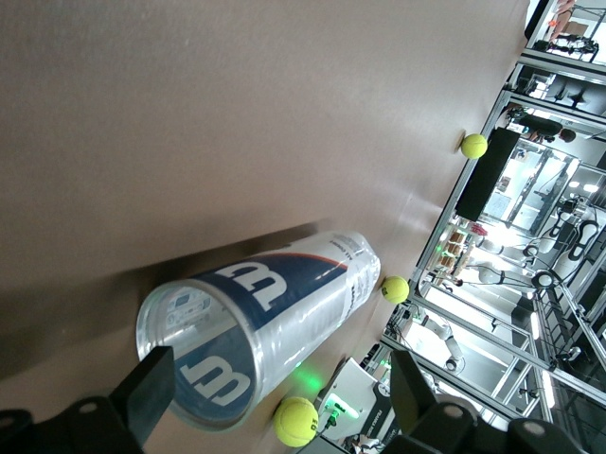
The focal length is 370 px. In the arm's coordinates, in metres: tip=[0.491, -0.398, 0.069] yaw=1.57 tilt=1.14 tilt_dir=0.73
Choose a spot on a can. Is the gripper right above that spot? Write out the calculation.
Can: pixel (240, 322)
Spot straight below the gripper: (263, 356)
Gap right in the image: about 0.003 m
Gap up in the image: about 0.015 m
Image right, in the arm's axes = (cos(yaw), sin(yaw)) = (cos(1.57), sin(1.57)) = (0.001, 1.000)
Image up, in the arm's axes = (-sin(yaw), cos(yaw)) = (-1.000, 0.001)
Move = gap right * image right + gap up * image up = 0.003 * (0.001, 1.000) + 0.015 * (-1.000, 0.001) = (-0.015, 0.003) m
Goal = tip + move = (0.491, -0.398) + (-0.015, 0.003) = (0.476, -0.395) m
Distance to move = sqrt((-0.015)^2 + 0.003^2) = 0.015 m
Lined up (within 0.02 m)? 0.015 < 0.02, so yes
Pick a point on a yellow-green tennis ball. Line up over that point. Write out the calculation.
Yellow-green tennis ball: pixel (295, 418)
Spot straight below the gripper: (263, 356)
Gap right in the image: about 0.066 m
Gap up in the image: about -0.398 m
Image right, in the arm's axes = (cos(yaw), sin(yaw)) = (cos(1.57), sin(1.57)) = (0.001, 1.000)
Image up, in the arm's axes = (-sin(yaw), cos(yaw)) = (-1.000, 0.001)
Move = gap right * image right + gap up * image up = 0.066 * (0.001, 1.000) + (-0.398) * (-1.000, 0.001) = (0.398, 0.066) m
Goal = tip + move = (0.491, -0.398) + (0.398, 0.066) = (0.889, -0.332) m
Distance to move = sqrt(0.398^2 + 0.066^2) = 0.403 m
Already lined up (within 0.02 m)? 0.403 >= 0.02, so no
